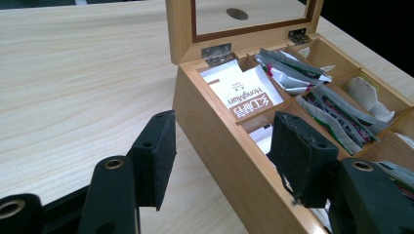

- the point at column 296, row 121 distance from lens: 0.093 metres
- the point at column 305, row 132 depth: 0.084 metres
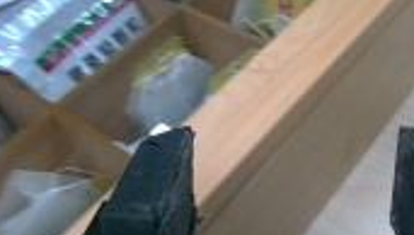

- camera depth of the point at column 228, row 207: 0.158 metres
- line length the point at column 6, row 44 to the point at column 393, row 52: 0.157 metres
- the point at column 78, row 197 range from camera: 0.188 metres
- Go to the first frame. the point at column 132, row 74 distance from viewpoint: 0.279 metres
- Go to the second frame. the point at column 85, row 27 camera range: 0.224 metres
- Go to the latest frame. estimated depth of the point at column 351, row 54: 0.182 metres
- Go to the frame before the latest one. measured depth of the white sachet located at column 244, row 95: 0.202 metres
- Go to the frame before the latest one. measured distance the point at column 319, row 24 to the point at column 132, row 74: 0.467 metres
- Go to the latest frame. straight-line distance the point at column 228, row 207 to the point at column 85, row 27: 0.108 metres
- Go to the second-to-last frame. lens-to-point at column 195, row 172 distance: 0.214 metres
